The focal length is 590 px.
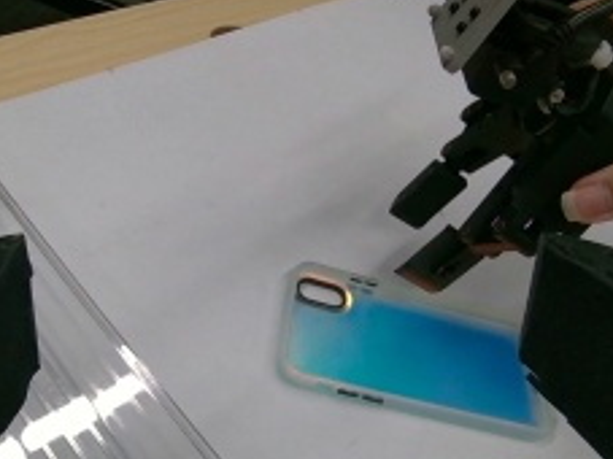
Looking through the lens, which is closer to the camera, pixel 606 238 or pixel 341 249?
pixel 341 249

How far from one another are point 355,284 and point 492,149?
0.103 meters

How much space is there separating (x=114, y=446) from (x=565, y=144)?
22.6 cm

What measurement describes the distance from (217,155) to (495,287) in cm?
19.5

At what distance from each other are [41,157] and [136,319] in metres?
0.129

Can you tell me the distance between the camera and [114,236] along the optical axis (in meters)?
0.318

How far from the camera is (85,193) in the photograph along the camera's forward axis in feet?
1.091

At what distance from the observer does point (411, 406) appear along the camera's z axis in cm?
29.9

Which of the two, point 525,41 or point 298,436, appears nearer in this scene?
point 525,41

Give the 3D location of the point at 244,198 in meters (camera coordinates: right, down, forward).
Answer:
(-0.040, -0.019, 0.368)

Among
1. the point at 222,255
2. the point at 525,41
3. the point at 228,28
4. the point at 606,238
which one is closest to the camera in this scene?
the point at 525,41

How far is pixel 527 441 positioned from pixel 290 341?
0.429 feet

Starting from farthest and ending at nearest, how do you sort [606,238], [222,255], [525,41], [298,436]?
1. [606,238]
2. [222,255]
3. [298,436]
4. [525,41]

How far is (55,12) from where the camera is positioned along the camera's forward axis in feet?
5.121

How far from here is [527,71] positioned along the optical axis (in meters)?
0.246

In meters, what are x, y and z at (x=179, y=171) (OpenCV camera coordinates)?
(-0.081, -0.036, 0.367)

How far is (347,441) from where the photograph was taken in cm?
27.6

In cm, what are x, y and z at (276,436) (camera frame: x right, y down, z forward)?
(-1.4, 9.6, 26.7)

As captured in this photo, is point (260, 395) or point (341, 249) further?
point (341, 249)

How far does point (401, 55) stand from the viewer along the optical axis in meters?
0.545

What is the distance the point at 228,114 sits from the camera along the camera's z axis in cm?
41.9

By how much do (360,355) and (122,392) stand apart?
4.90 inches

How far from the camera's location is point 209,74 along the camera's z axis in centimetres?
44.5
